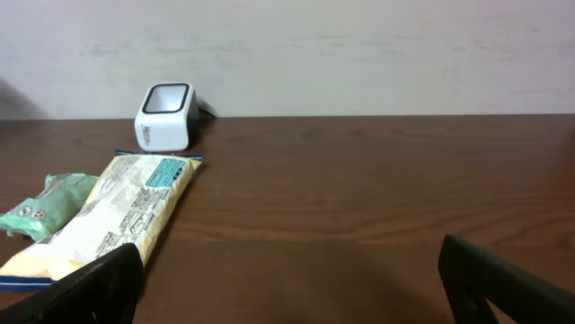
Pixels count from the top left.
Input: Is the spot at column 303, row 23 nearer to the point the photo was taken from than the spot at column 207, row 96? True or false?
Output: true
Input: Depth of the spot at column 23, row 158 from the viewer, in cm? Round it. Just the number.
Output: 50
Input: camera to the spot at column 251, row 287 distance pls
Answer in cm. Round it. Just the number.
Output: 27
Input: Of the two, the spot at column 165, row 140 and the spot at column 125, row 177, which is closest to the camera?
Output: spot at column 125, row 177
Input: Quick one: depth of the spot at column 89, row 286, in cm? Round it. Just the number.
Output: 7
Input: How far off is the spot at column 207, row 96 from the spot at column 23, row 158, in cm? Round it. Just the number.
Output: 34
